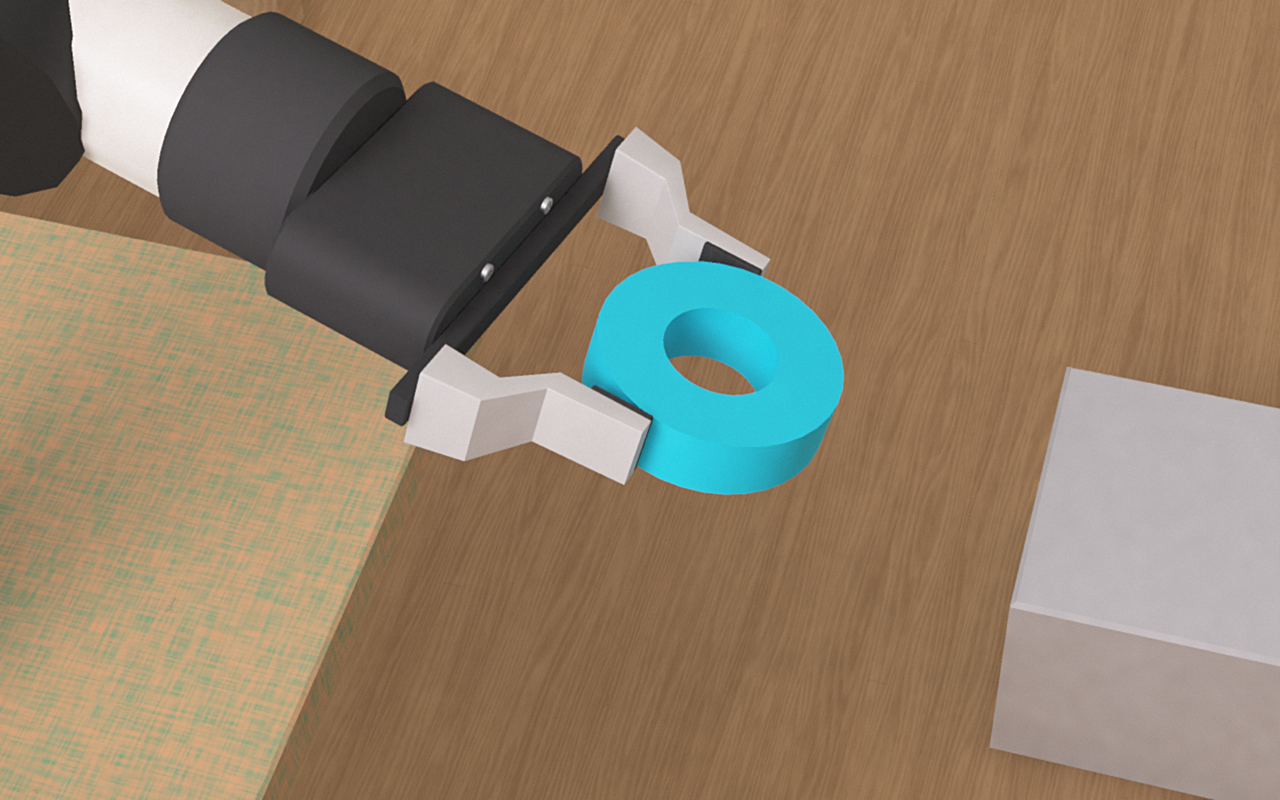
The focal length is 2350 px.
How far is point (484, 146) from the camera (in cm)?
65.4
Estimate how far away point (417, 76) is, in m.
2.530
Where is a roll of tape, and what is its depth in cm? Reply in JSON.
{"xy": [735, 336], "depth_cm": 64.4}
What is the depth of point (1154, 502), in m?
1.872
